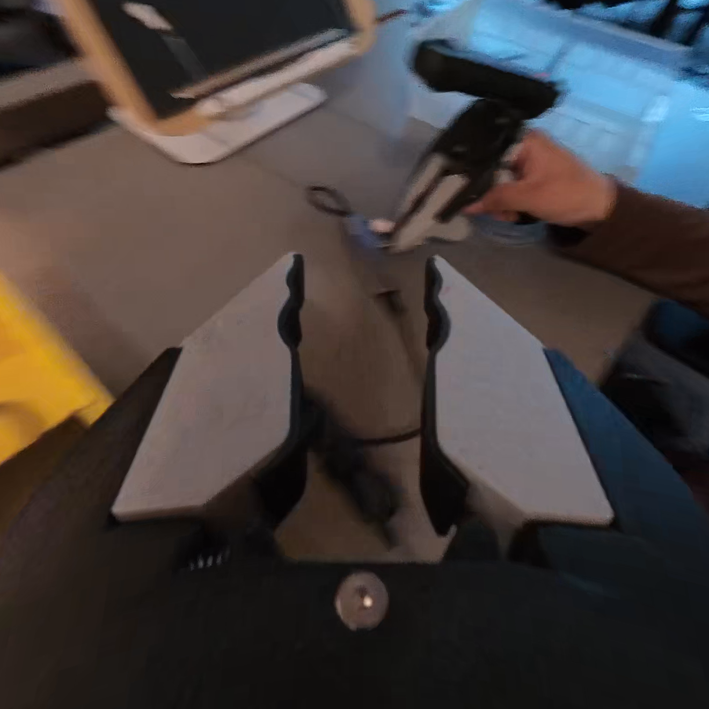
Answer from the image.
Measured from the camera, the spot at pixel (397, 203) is 45.8 cm away.
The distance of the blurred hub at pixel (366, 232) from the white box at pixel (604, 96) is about 41.4 cm.
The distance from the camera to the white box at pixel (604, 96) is 53.5 cm.
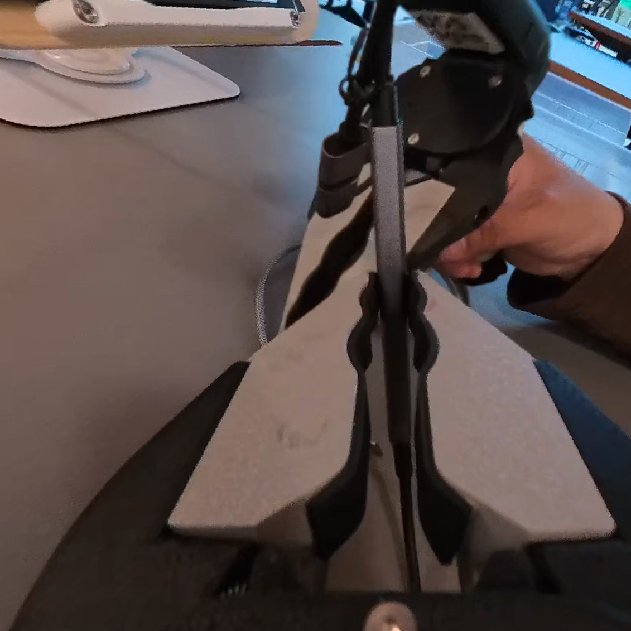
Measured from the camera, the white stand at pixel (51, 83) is 40.2 cm away.
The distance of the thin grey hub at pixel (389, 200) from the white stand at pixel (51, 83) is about 39.2 cm.
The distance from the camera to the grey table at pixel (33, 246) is 27.4 cm.
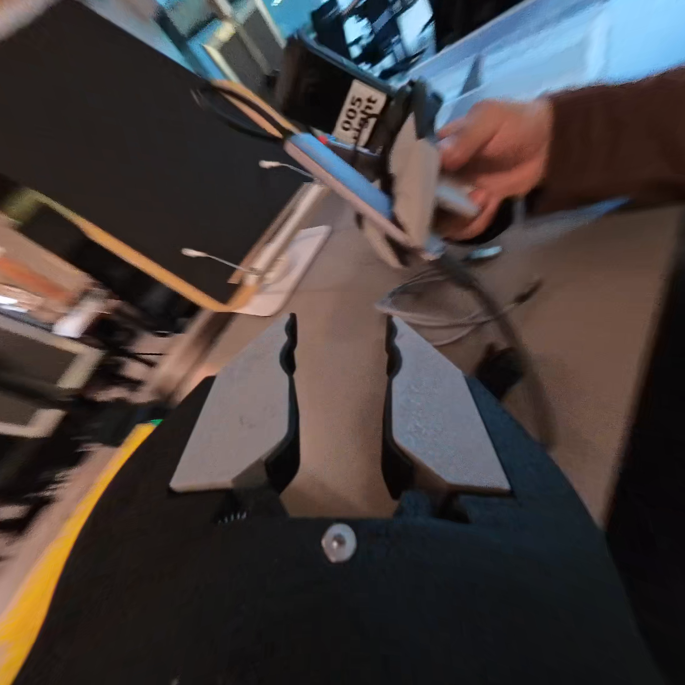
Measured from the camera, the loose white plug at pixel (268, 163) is 45.1 cm away.
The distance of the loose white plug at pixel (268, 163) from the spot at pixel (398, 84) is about 394.6 cm.
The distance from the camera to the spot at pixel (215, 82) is 44.5 cm.
